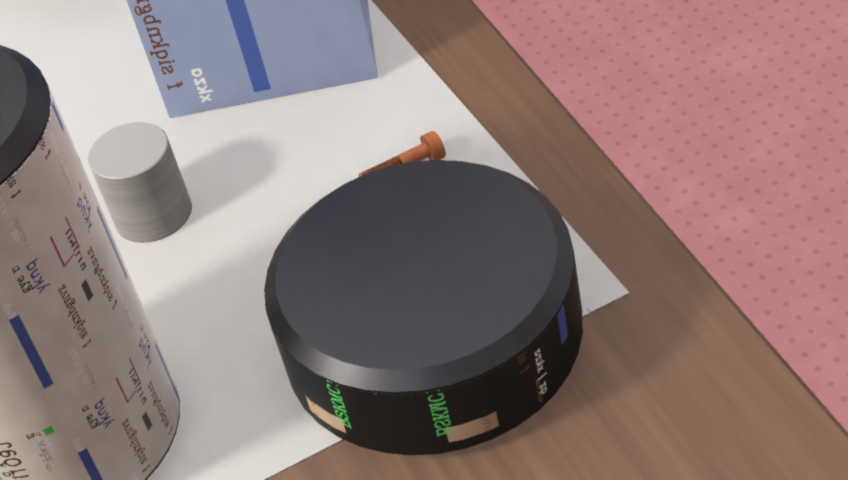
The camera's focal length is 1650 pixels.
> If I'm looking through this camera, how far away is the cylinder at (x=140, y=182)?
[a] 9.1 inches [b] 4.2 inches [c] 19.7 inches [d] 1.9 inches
[c] 19.7 inches
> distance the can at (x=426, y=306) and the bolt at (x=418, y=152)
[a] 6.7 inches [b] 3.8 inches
[b] 3.8 inches
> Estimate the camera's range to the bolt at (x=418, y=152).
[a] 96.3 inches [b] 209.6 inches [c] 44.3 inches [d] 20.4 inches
[d] 20.4 inches
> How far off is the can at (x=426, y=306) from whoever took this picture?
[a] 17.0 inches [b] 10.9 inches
[a] 17.0 inches
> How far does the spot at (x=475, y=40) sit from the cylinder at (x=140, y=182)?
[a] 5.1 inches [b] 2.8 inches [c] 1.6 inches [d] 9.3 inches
[a] 5.1 inches
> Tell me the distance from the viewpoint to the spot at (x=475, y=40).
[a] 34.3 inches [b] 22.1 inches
[b] 22.1 inches
